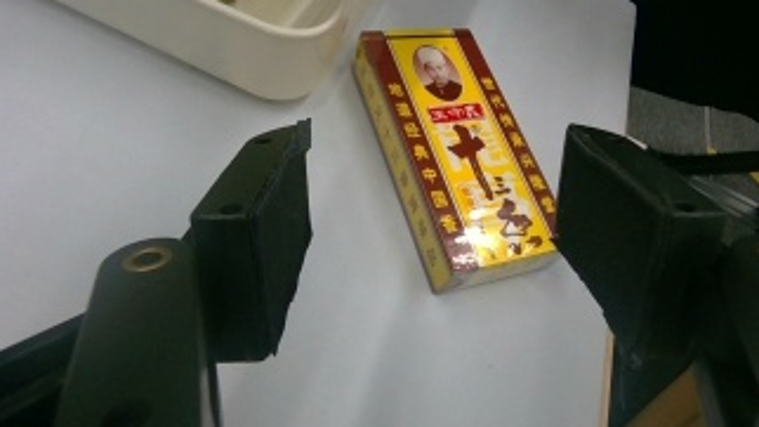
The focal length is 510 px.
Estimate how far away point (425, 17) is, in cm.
29.1
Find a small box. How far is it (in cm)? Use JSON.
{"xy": [477, 199], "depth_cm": 20.5}
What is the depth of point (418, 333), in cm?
19.4
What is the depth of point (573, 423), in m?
0.19
